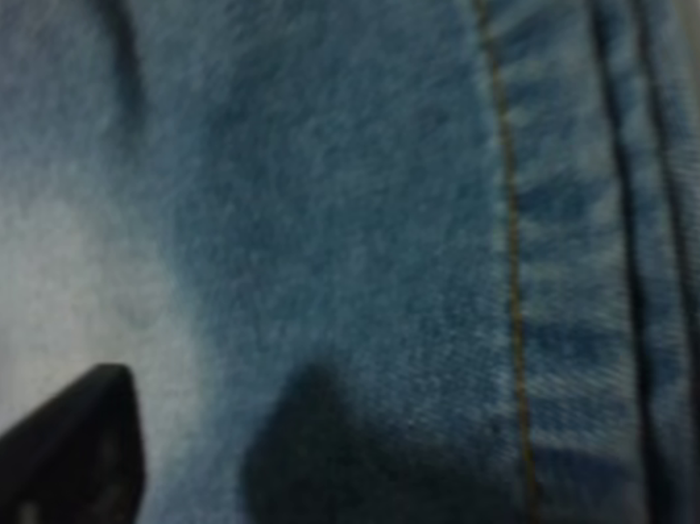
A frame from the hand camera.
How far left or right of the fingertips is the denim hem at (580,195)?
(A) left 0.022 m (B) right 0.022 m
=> B
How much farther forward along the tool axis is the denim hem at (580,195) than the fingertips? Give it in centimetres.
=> 0.5 cm.
